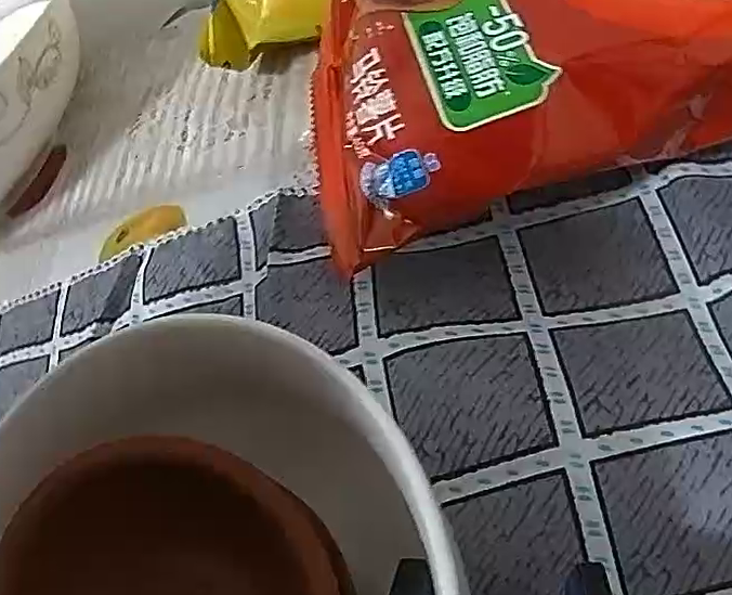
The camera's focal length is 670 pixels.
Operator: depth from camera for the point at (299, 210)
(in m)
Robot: 0.212 m from the camera.
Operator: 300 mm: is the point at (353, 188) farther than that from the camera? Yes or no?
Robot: no
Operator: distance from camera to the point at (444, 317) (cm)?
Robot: It's 17.4 cm away.
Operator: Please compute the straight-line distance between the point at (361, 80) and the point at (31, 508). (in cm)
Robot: Close to 12.9 cm.
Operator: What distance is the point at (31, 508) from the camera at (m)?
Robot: The depth is 0.115 m.
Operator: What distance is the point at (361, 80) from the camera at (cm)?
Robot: The depth is 17.3 cm.
